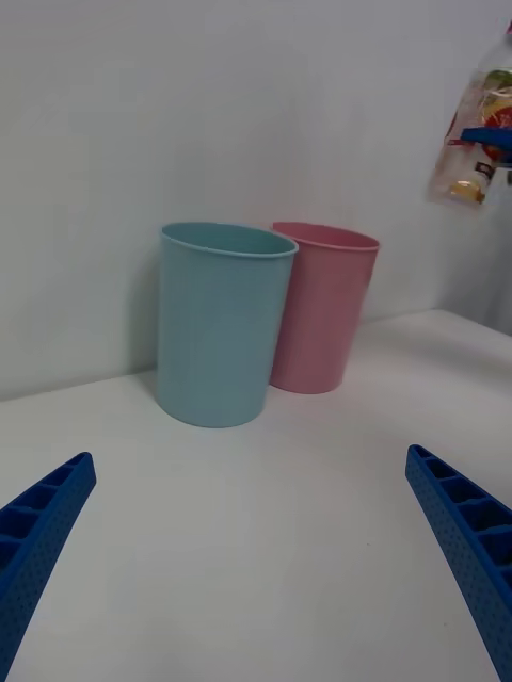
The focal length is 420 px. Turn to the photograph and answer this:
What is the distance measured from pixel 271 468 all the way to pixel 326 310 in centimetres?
22.2

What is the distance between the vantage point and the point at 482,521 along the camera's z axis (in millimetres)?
113

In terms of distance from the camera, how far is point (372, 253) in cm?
54.5

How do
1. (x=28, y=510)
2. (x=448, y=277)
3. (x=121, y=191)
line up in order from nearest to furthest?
1. (x=28, y=510)
2. (x=121, y=191)
3. (x=448, y=277)

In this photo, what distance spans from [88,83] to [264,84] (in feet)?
0.766

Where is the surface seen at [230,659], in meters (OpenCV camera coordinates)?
(-0.016, 0.209, 0.274)

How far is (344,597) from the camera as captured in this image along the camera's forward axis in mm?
324

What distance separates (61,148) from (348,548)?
49.7 cm

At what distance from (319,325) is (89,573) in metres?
0.386

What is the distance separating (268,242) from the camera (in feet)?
1.810

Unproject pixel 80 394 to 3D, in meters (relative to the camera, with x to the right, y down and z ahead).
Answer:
(-0.224, 0.067, 0.540)

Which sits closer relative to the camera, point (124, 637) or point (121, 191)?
point (124, 637)

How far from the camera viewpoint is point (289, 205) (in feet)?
2.164

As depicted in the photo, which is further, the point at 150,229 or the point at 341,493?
the point at 150,229

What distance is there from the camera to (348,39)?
61.3 centimetres

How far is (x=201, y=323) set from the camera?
45.4 centimetres

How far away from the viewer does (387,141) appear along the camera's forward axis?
29.07 inches

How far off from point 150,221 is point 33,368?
0.775 feet

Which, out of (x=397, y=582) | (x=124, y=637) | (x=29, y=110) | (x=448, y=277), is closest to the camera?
(x=124, y=637)

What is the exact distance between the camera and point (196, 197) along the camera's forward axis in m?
0.563

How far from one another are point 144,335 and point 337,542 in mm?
379

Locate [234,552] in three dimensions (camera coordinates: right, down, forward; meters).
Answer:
(-0.017, 0.176, 0.350)

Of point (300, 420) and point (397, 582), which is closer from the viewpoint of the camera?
point (397, 582)
